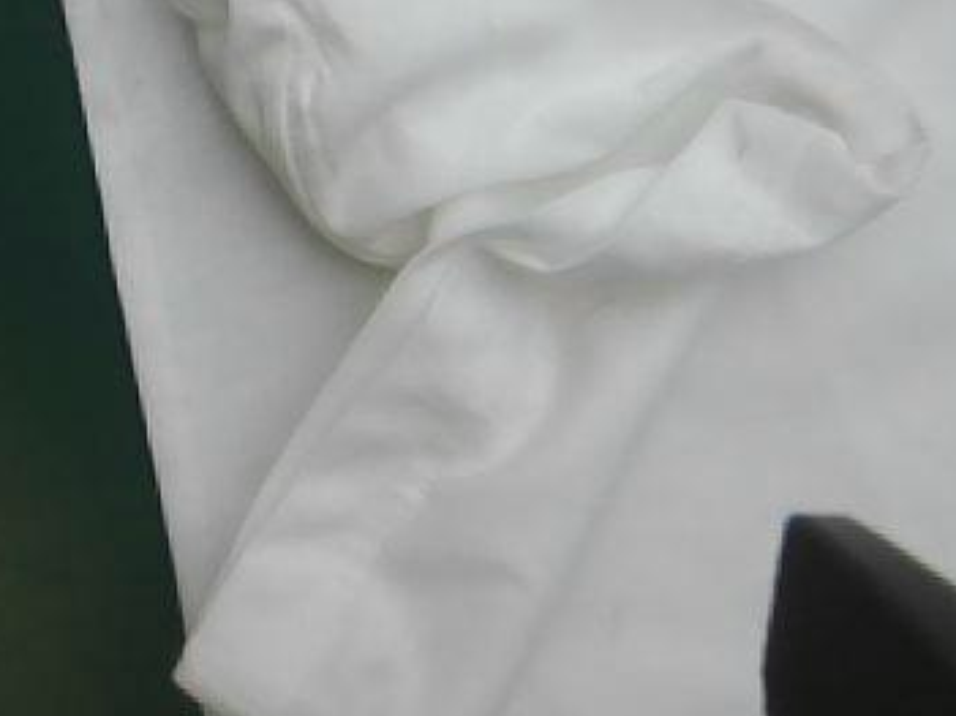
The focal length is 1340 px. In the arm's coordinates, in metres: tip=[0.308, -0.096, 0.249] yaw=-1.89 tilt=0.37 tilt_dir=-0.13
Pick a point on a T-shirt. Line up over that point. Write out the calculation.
T-shirt: pixel (717, 25)
Where the gripper would land: (383, 426)
Error right in the image: about 0.068 m
Error up in the image: about 0.075 m
Image right, in the arm's axes = (cos(yaw), sin(yaw)) = (cos(-1.89), sin(-1.89)) = (-0.314, -0.949)
Image up, in the arm's axes = (-sin(yaw), cos(yaw)) = (0.949, -0.314)
Move = error right * image right + error up * image up = 0.068 * (-0.314, -0.949) + 0.075 * (0.949, -0.314) = (0.050, -0.088) m
Target = tip + move = (0.308, -0.096) + (0.050, -0.088) = (0.358, -0.184) m
Distance to move = sqrt(0.050^2 + (-0.088)^2) = 0.101 m
Lined up already (within 0.02 m)? 0.101 >= 0.02, so no
